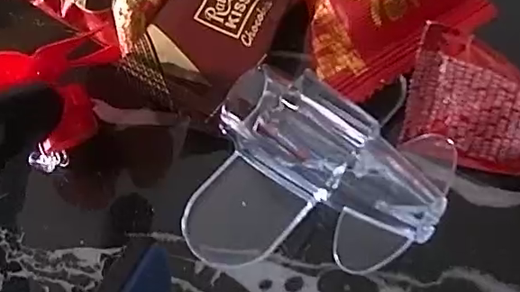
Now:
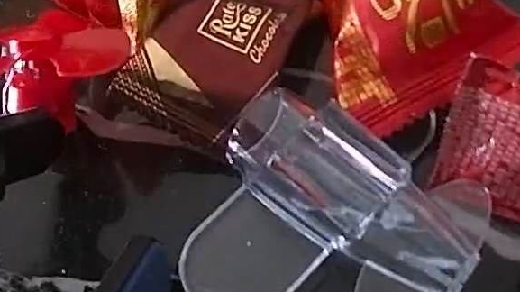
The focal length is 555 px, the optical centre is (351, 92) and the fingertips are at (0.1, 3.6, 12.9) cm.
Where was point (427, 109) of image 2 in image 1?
[396, 75]
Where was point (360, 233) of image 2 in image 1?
[337, 183]
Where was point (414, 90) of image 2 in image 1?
[382, 59]
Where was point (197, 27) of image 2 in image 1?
[194, 14]
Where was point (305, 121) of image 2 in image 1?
[285, 90]
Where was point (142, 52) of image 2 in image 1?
[145, 38]
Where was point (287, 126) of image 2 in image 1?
[272, 98]
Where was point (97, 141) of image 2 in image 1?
[108, 127]
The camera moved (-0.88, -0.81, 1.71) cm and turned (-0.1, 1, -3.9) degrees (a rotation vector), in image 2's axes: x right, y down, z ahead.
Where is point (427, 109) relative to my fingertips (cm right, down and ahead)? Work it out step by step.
In image 1: (396, 75)
Lens distortion: small
Corrected for the turn = (396, 75) rotated by (0.1, -1, 3.9) degrees = (387, 77)
Parallax in x = 387 - 427 = -40 px
Pixels from centre = 387 - 351 = 36 px
Depth = (focal length · move right - pixels from centre · move ahead) / parallax = (555 · (-0.88) - 36 · 1.71) / (-40) = (-488.4 - 61.56) / (-40) = -549.96 / (-40) = 13.7 cm
Right of the camera = (x - centre x) · depth / focal length = (427 - 351) · 13.7 / 555 = 1.9 cm
Down from the camera = (y - centre y) · depth / focal length = (109 - 92) · 13.7 / 555 = 0.4 cm
From the fingertips = (right, down, depth) - fingertips = (1.9, 0.4, 13.7) - (0.1, 3.6, 12.9) = (1.8, -3.2, 0.8) cm
Is that point where the fingertips would close? no
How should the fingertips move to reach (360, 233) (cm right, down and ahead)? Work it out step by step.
In image 1: (337, 183)
Lens distortion: small
Corrected for the turn = (337, 183) rotated by (0.1, -1, 3.9) degrees = (321, 181)
Parallax in y = 181 - 233 = -52 px
Pixels from centre = 181 - 92 = 89 px
Depth = (focal length · move down - pixels from centre · move ahead) / parallax = (555 · (-0.81) - 89 · 1.71) / (-52) = (-449.55 - 152.19) / (-52) = -601.74 / (-52) = 11.6 cm
Right of the camera = (x - centre x) · depth / focal length = (360 - 351) · 11.6 / 555 = 0.2 cm
Down from the camera = (y - centre y) · depth / focal length = (233 - 92) · 11.6 / 555 = 2.9 cm
From the fingertips = (right, down, depth) - fingertips = (0.2, 2.9, 11.6) - (0.1, 3.6, 12.9) = (0.1, -0.7, -1.3) cm
Is that point where the fingertips would close? yes
